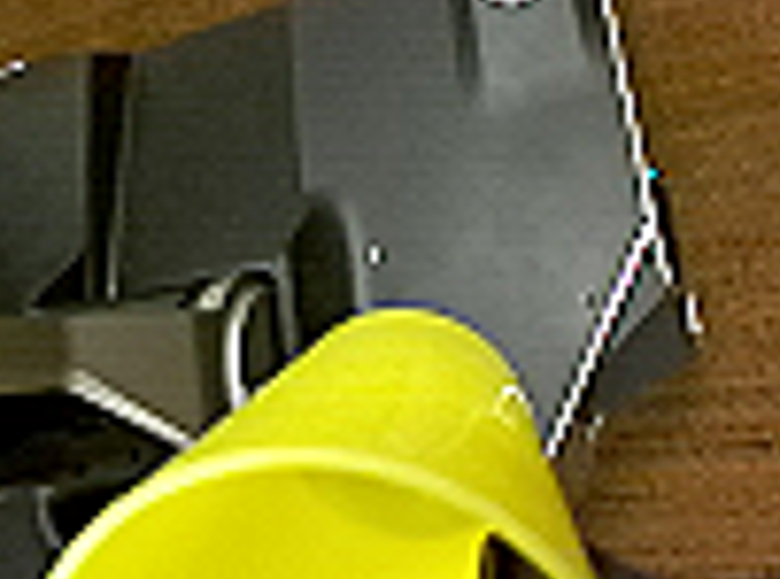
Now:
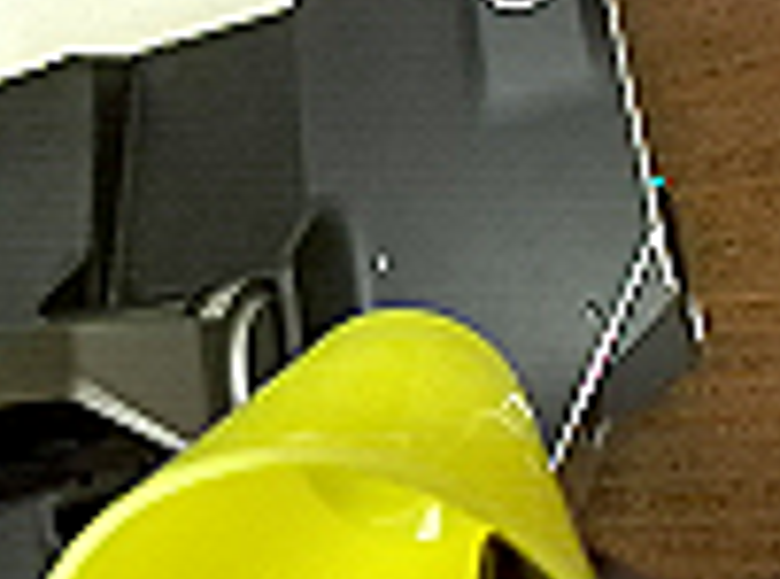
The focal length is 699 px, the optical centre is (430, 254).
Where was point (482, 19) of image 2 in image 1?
[475, 11]
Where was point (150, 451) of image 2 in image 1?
[147, 443]
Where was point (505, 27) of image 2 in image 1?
[499, 19]
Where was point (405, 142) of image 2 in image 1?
[399, 135]
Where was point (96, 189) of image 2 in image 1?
[91, 182]
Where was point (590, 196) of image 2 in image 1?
[584, 189]
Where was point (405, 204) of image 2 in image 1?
[399, 197]
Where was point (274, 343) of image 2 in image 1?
[268, 335]
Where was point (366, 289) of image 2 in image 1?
[360, 281]
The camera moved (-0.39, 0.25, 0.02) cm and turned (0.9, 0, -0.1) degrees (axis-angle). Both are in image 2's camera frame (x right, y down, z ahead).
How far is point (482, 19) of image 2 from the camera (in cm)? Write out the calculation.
Match in image 1: (475, 11)
Lens distortion: small
Without the rotation = (475, 11) rotated by (-0.9, 0, 0.1) degrees = (475, 23)
Shift in x = 475 − 482 = -7 px, too small to triangulate
Depth ≈ 47.6 cm
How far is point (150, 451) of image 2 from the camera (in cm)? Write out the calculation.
Match in image 1: (147, 443)
Lens distortion: small
Without the rotation = (147, 443) rotated by (-0.9, 0, 0.1) degrees = (145, 454)
Shift in x = 145 − 150 = -5 px, too small to triangulate
Depth ≈ 34.4 cm
